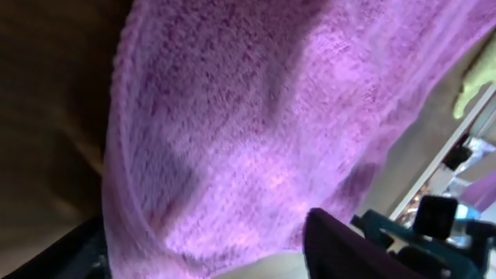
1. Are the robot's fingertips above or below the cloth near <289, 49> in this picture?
below
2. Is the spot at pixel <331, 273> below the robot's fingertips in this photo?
yes
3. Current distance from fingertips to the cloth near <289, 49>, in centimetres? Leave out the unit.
6.7
